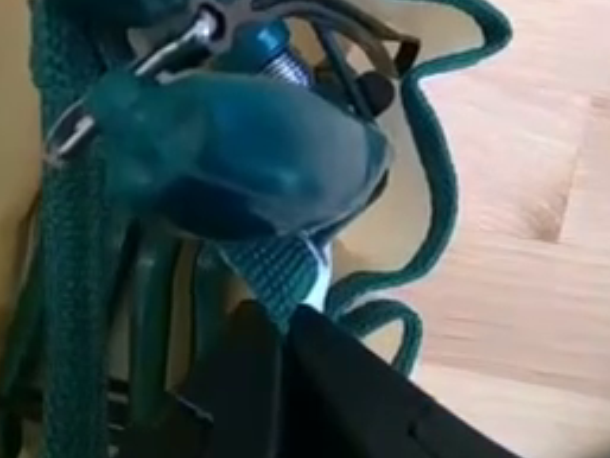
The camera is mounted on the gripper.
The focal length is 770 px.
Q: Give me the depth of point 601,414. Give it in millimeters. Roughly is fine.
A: ~268 mm.
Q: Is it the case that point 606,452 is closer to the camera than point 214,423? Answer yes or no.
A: No.
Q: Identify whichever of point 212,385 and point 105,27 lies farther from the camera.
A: Point 105,27.
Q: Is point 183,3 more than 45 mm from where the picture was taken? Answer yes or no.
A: Yes.
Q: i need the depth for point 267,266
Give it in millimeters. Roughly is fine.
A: ~104 mm.
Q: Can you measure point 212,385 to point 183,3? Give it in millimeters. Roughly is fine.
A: ~51 mm.
